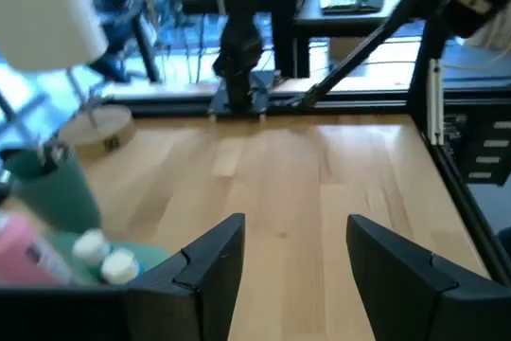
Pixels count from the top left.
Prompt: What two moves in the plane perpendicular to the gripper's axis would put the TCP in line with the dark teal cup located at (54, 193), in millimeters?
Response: Aligning the claw with the dark teal cup located at (54, 193) in the tool frame takes 267 millimeters left and 92 millimeters down.

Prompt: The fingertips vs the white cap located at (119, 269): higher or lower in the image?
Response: The fingertips are higher in the image.

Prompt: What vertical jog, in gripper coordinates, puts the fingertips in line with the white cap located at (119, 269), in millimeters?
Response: The gripper's vertical error to the white cap located at (119, 269), expressed in its own frame, is 120 millimeters down.

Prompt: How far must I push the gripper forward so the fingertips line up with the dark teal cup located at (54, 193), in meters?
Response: The fingertips would draw even with the dark teal cup located at (54, 193) after a forward move of 0.238 meters.

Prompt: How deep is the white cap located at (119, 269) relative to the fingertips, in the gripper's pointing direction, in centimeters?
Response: Depth-wise, along the approach, the white cap located at (119, 269) lies in front of the fingers by 13.3 centimeters.

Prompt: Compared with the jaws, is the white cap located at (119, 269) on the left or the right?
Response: The lateral correction needed for the white cap located at (119, 269) is to the left.

